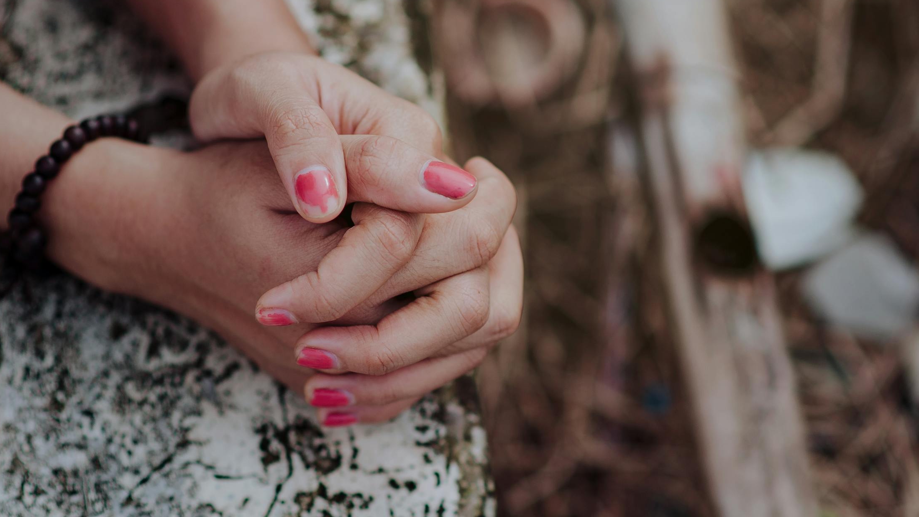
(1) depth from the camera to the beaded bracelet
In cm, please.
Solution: 25
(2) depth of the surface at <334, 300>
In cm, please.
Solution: 20
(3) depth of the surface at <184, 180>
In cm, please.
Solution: 24
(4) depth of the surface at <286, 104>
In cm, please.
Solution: 21
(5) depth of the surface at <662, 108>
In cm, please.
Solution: 34
